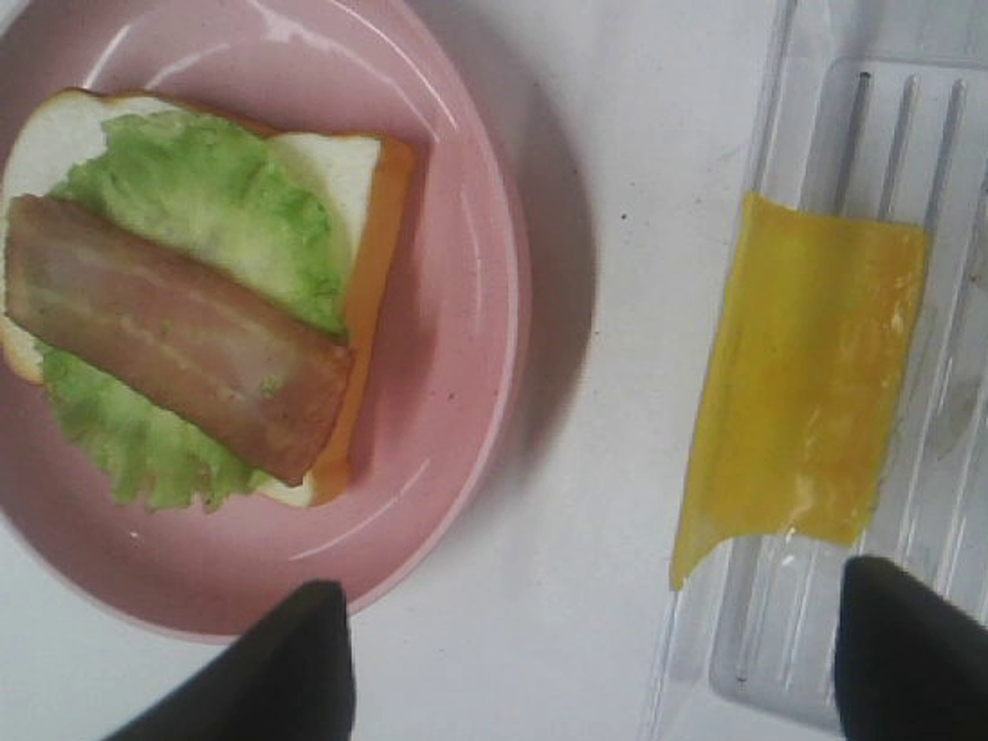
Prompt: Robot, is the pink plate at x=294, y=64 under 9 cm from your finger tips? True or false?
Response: false

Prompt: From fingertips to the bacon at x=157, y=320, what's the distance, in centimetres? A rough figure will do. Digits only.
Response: 20

